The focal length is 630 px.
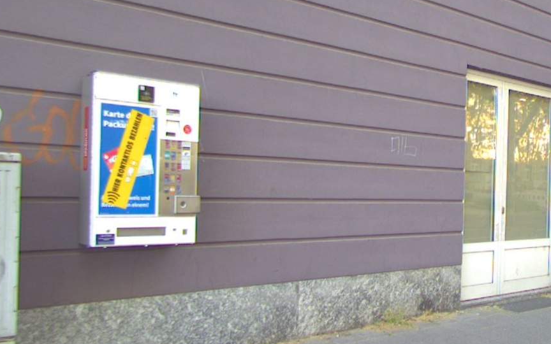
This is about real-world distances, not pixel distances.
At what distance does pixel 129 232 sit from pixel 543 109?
5.35 m

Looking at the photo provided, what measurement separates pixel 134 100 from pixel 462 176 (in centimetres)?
349

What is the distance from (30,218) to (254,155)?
1598mm

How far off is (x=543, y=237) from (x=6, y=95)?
5878 millimetres

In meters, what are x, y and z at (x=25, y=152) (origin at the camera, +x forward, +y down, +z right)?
(4.12, -0.11, -1.45)

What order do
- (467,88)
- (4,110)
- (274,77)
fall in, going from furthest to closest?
(467,88)
(274,77)
(4,110)

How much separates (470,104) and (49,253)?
4364 mm

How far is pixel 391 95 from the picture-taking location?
18.9 ft

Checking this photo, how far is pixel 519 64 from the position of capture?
6796 mm

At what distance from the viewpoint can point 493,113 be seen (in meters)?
6.83

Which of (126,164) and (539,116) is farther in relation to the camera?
(539,116)

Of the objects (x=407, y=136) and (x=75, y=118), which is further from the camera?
(x=407, y=136)

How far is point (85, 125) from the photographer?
428 centimetres

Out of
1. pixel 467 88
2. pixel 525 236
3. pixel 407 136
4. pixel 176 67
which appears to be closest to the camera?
pixel 176 67

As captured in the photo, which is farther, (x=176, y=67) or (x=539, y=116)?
(x=539, y=116)

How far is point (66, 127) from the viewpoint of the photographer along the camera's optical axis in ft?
13.9

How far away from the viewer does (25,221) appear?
4115 mm

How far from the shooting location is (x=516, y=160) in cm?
706

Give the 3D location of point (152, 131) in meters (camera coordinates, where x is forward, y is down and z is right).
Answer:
(4.23, -0.24, -0.76)

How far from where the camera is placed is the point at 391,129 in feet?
18.8

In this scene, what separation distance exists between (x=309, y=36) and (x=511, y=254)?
358 centimetres

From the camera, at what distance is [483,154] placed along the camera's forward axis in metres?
6.72

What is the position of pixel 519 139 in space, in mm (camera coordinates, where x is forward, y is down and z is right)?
(7091, -379, 2858)
